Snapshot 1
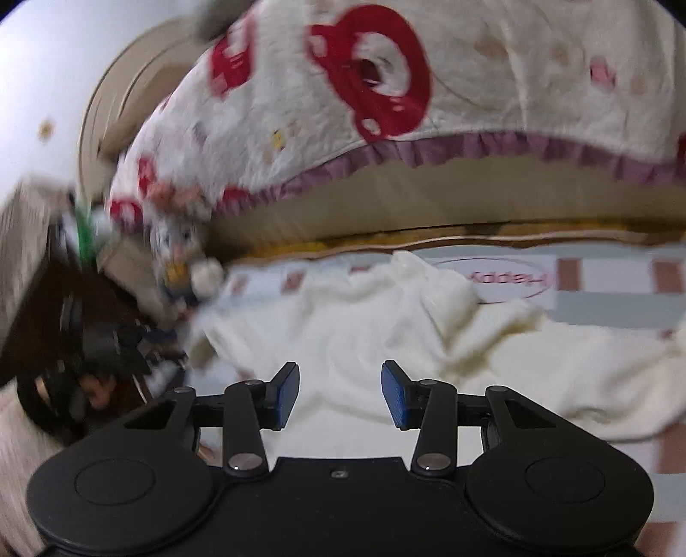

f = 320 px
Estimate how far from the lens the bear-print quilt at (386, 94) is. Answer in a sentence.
The bear-print quilt at (386, 94) sits about 17 inches away.
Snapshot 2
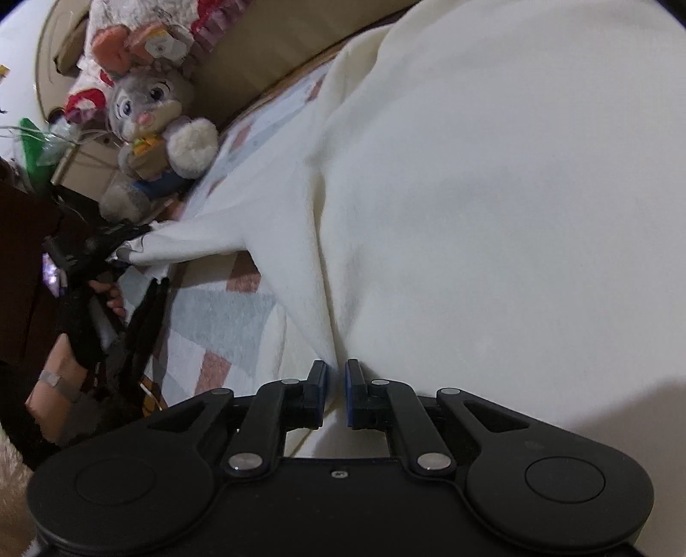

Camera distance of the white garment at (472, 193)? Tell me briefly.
Looks like 5 inches.
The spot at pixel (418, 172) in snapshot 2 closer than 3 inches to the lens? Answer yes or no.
No.
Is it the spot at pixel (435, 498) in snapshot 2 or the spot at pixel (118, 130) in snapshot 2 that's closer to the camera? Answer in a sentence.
The spot at pixel (435, 498) in snapshot 2 is closer.
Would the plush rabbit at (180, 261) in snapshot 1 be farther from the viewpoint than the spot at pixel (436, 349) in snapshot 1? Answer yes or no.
Yes.
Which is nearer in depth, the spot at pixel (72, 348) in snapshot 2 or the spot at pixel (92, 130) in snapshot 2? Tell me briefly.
the spot at pixel (72, 348) in snapshot 2
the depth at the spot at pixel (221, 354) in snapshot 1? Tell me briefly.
Somewhere near 31 inches.
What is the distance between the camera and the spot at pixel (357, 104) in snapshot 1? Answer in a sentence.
The camera is 18 inches from the spot at pixel (357, 104) in snapshot 1.
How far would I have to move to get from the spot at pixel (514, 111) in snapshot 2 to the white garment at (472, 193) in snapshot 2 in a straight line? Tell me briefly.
approx 2 inches
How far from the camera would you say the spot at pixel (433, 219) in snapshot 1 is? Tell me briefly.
25 inches, roughly.
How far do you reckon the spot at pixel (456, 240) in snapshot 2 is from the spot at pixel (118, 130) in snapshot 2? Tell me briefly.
Close to 32 inches.
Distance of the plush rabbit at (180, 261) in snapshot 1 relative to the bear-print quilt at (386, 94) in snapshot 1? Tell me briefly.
Just about 31 inches.
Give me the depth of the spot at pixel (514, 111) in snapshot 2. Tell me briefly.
Roughly 5 inches.
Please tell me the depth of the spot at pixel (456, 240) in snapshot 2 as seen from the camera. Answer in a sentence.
Its depth is about 5 inches.
